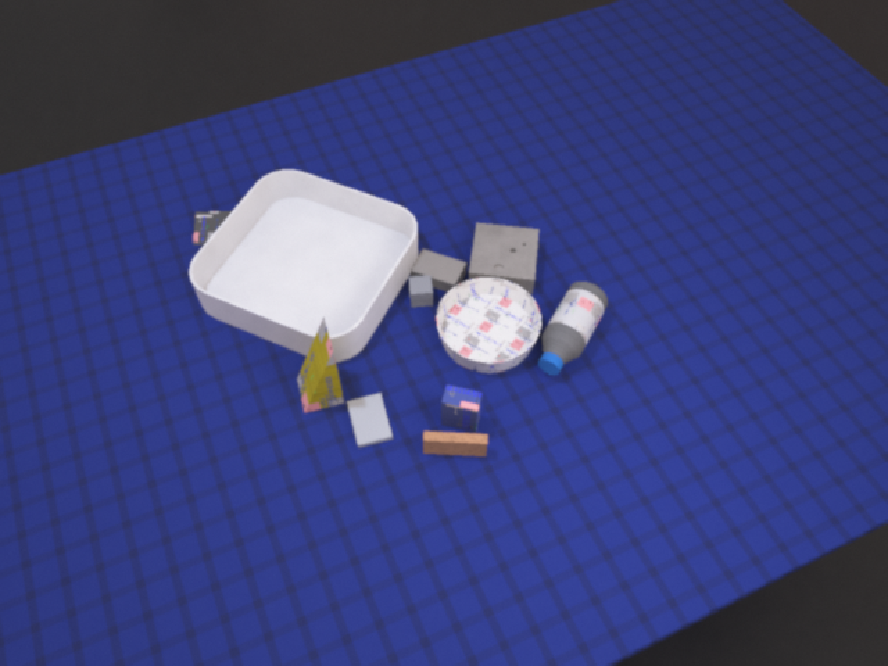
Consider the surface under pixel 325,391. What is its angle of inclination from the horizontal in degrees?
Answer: 90
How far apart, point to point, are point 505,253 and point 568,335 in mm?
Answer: 173
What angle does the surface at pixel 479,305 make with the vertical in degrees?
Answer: 90
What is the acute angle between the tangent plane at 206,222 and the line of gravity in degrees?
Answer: 75
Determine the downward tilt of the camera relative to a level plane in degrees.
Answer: 56
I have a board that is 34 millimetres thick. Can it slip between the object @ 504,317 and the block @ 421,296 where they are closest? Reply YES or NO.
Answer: NO
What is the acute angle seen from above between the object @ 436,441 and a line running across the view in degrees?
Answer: 3
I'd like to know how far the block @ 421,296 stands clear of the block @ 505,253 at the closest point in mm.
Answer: 54
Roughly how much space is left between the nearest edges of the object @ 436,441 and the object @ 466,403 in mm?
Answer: 19
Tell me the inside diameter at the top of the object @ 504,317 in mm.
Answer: 138
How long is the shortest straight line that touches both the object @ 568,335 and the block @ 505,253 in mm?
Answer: 48
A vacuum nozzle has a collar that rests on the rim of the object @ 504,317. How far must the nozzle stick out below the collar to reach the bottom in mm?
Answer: 30
